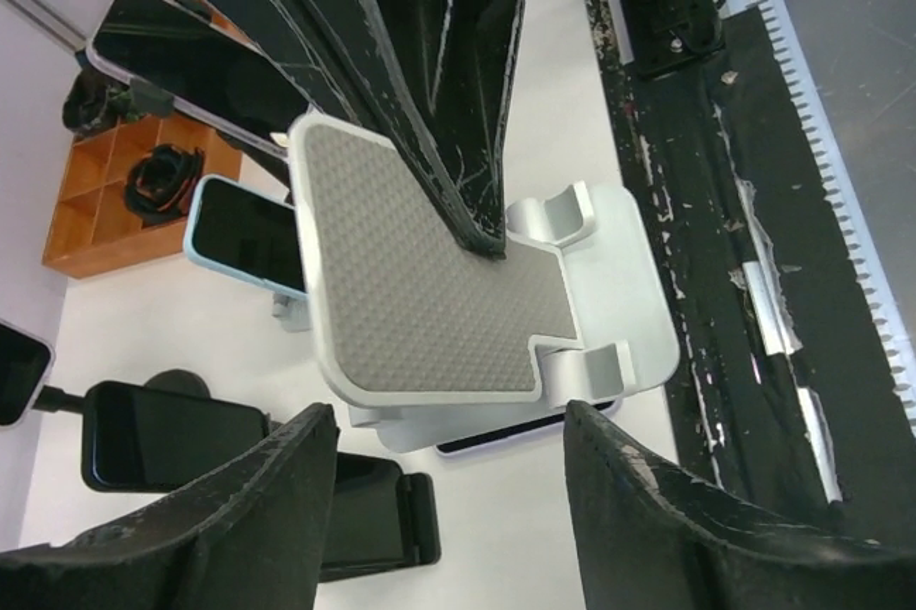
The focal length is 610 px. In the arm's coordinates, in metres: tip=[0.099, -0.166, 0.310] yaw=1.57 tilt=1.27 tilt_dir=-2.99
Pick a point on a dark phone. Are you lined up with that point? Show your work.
Dark phone: pixel (163, 437)
Going straight down, the gripper lands at: (449, 417)
Error right in the image ~ -0.305 m
Error up in the image ~ 0.052 m (measured parallel to the ground, though from here the point appears below the landing spot)
Image right, in the arm's axes = (cos(yaw), sin(yaw)) = (cos(1.57), sin(1.57)) = (0.001, 1.000)
Image up, in the arm's axes = (-sin(yaw), cos(yaw)) = (-1.000, 0.001)
Move = error right * image right + error up * image up = -0.305 * (0.001, 1.000) + 0.052 * (-1.000, 0.001) = (-0.052, -0.305) m
Target = tip + move = (0.099, -0.166) + (-0.052, -0.305) = (0.047, -0.471) m
Distance to move = sqrt((-0.052)**2 + (-0.305)**2) = 0.309 m
Lined up (within 0.02 m)? 0.309 >= 0.02, so no
